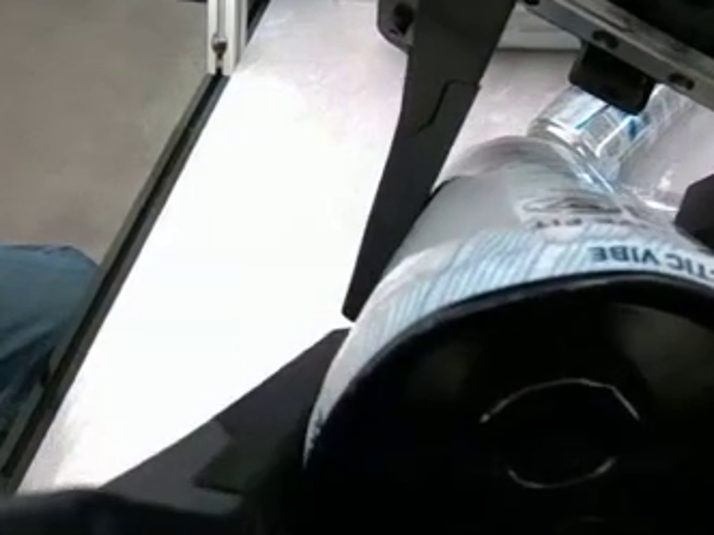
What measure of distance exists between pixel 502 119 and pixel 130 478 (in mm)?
407

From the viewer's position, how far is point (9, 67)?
1709 mm

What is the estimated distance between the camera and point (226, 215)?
0.434m

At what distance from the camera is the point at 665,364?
0.226 feet

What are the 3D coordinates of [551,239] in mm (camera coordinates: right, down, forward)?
(21, -3, 73)

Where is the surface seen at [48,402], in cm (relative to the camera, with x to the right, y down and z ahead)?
(-15.3, 6.8, 38.6)

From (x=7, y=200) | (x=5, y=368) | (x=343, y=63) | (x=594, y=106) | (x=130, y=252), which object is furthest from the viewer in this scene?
(x=7, y=200)

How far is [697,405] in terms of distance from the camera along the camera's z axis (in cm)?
7.0

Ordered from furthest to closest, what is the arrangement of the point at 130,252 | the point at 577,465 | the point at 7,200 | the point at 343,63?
1. the point at 7,200
2. the point at 343,63
3. the point at 130,252
4. the point at 577,465

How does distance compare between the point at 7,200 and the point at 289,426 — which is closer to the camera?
the point at 289,426

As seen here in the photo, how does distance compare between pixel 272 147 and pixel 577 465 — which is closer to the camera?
pixel 577 465

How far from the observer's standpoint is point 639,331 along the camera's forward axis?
0.067 meters

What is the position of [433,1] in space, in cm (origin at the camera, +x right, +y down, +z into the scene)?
(1.7, -5.7, 14.8)

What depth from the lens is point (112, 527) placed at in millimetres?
46

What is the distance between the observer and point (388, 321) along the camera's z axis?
75 mm

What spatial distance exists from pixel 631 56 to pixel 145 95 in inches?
61.24

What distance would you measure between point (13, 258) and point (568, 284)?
750 millimetres

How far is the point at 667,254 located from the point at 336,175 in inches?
14.87

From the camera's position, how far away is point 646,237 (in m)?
0.071

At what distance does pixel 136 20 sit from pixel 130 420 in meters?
1.565

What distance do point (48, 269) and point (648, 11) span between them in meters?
0.696

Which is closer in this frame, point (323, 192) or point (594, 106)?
point (594, 106)

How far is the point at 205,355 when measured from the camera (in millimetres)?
388
